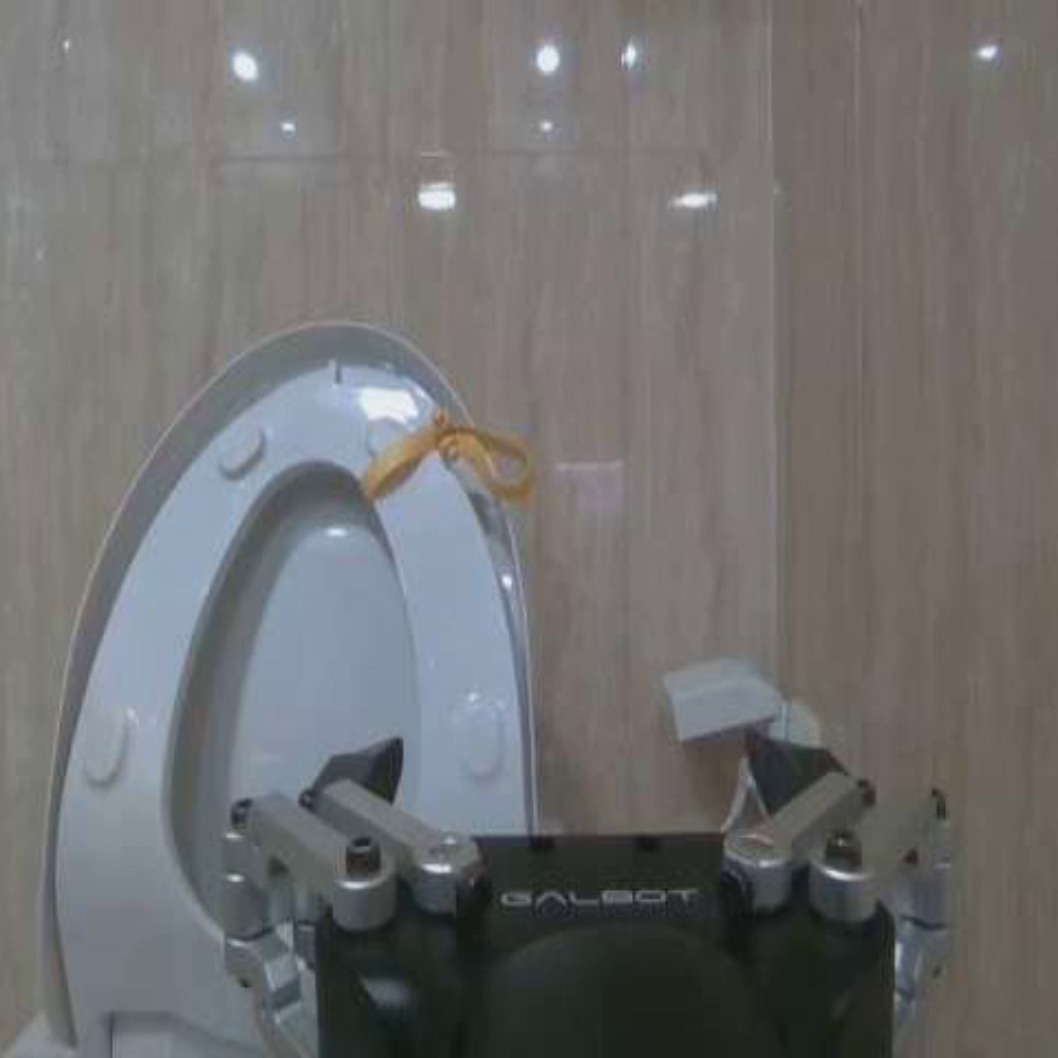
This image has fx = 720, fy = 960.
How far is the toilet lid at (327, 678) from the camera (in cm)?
59.6
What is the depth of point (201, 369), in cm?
89.0
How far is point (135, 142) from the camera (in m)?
0.890
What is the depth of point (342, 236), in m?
0.894
